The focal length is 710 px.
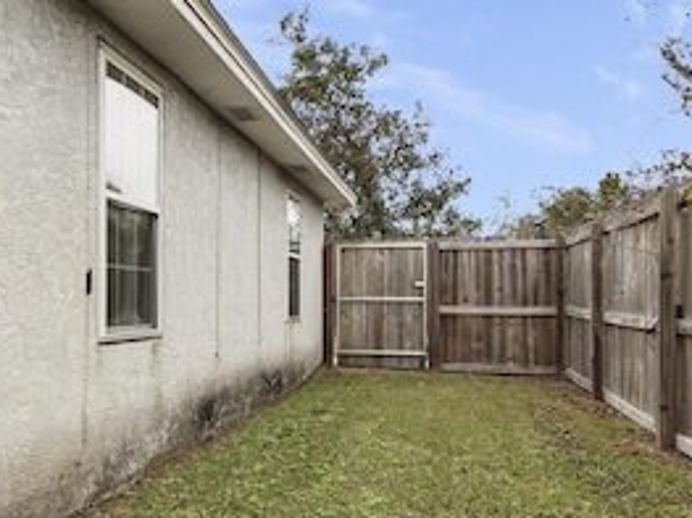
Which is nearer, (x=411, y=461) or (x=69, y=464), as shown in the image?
(x=69, y=464)

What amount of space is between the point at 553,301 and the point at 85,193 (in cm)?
843

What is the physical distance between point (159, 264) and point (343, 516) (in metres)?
2.19

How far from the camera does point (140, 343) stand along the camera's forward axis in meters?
4.59

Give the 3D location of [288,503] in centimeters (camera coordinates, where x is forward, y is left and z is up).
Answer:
(416, 36, -147)

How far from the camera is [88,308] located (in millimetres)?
3883

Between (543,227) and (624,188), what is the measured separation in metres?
5.05

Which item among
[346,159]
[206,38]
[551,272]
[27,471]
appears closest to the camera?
[27,471]

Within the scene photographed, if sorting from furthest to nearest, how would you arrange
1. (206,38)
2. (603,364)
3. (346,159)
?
1. (346,159)
2. (603,364)
3. (206,38)

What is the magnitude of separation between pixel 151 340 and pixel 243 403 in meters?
2.70

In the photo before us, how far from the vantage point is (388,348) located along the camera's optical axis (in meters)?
11.7

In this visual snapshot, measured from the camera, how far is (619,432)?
6.78 meters

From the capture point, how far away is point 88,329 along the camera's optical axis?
3860 mm

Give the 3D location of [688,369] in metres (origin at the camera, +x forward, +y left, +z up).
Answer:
(5.85, -2.49, -0.86)

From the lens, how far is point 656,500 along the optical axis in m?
4.59

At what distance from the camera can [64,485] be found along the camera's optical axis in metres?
3.56

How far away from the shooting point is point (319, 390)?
927 cm

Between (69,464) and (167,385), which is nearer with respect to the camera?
(69,464)

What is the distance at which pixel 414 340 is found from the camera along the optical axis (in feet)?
37.9

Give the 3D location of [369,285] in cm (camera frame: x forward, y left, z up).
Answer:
(1179, -29, -46)

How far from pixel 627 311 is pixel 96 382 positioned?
18.3 ft

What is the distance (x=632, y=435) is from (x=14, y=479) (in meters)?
5.40

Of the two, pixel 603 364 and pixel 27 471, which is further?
pixel 603 364
